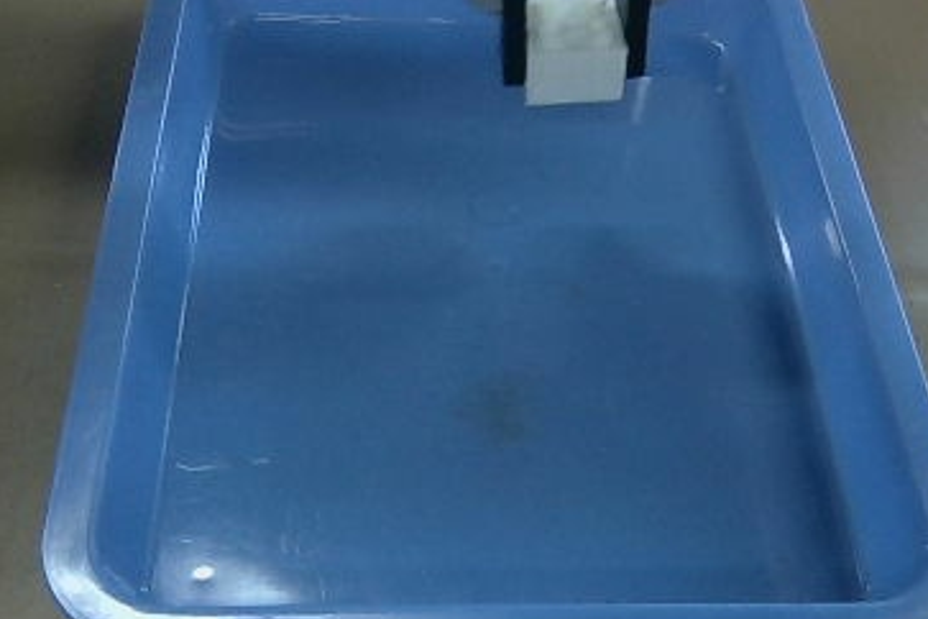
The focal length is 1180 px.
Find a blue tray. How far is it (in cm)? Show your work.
Pixel: (456, 369)
Edge pixels: (94, 291), (894, 286)
Apparent size = √((894 - 94)² + (291 - 286)²) = 800 px
True size ≈ 26.3 cm
Depth = focal length × true size / apparent size = 1180 × 26.3 / 800 = 38.8 cm
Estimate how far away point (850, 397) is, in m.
0.395
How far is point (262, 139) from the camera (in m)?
0.465
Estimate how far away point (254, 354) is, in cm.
40.2
